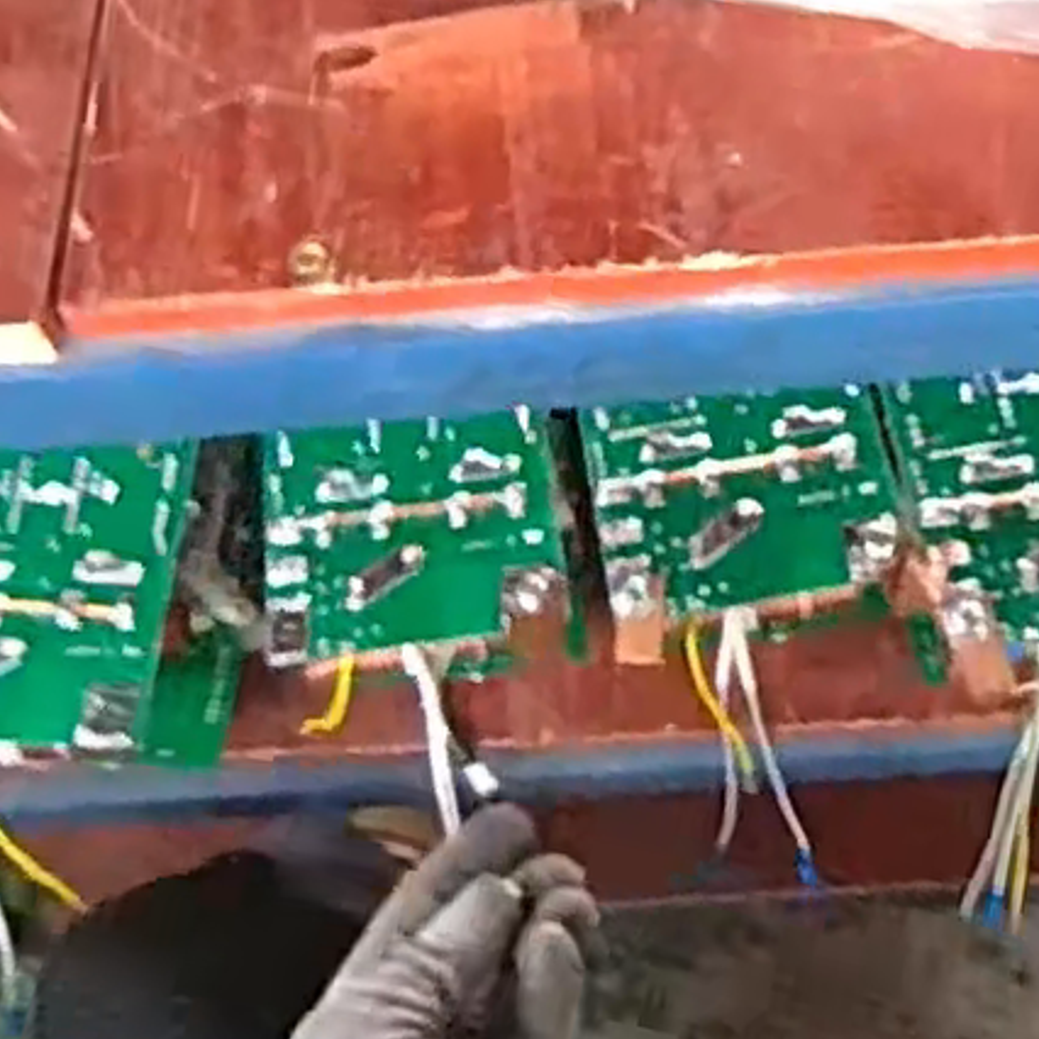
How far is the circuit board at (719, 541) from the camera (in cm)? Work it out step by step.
Edge pixels: (597, 539), (898, 489)
Actual size ~ 12.9 cm
Size in pixels = sqrt((898 - 597)**2 + (539 - 489)**2) = 305 px
Focal length ~ 1540 px
Distance from the camera = focal length * actual size / size in pixels = 1540 * 12.9 / 305 = 65.1 cm
